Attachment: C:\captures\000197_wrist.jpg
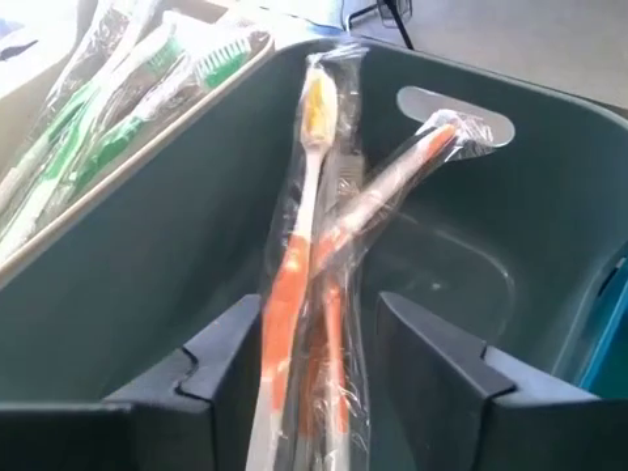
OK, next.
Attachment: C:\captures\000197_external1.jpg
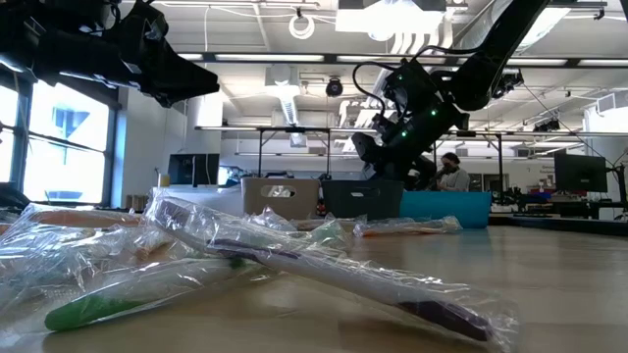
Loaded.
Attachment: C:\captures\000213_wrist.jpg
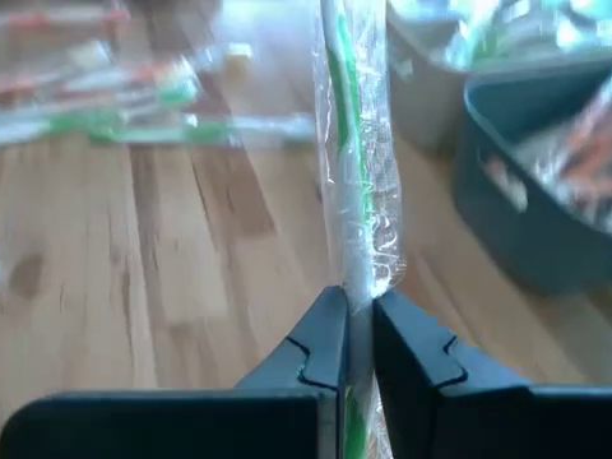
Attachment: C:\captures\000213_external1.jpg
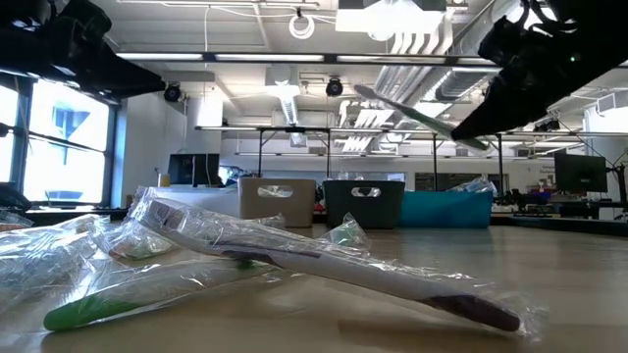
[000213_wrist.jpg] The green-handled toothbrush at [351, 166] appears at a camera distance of 10 centimeters.
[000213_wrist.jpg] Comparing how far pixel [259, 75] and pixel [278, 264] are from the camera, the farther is pixel [259, 75].
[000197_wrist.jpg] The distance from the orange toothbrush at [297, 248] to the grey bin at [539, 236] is 9 centimeters.
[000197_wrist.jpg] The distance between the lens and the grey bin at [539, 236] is 17 centimeters.
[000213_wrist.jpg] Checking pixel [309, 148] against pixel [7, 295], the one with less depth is pixel [7, 295].
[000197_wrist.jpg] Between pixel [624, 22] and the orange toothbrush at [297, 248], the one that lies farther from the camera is pixel [624, 22].
